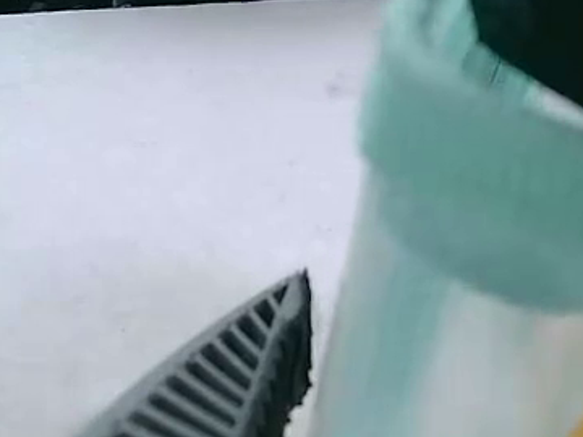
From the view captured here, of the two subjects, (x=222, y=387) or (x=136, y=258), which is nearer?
(x=222, y=387)

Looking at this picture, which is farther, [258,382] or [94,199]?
[94,199]

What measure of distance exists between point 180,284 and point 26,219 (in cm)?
8.7

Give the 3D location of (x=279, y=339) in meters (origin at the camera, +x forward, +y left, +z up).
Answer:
(0.114, 0.002, -0.018)

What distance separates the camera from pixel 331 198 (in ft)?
1.14

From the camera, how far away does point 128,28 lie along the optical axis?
46.6 centimetres

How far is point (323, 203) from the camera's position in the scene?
346 millimetres

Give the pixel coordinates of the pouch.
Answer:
(489, 190)

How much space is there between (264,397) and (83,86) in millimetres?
355

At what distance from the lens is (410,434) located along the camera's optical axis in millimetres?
104

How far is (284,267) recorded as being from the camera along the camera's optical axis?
0.32 metres

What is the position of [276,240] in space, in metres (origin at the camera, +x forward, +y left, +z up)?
(0.332, 0.007, -0.010)

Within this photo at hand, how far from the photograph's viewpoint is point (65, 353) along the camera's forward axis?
0.30 m

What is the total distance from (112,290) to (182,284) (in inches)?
1.13

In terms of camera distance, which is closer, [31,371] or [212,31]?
[31,371]

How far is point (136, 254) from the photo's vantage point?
331mm

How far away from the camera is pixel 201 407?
0.321 feet
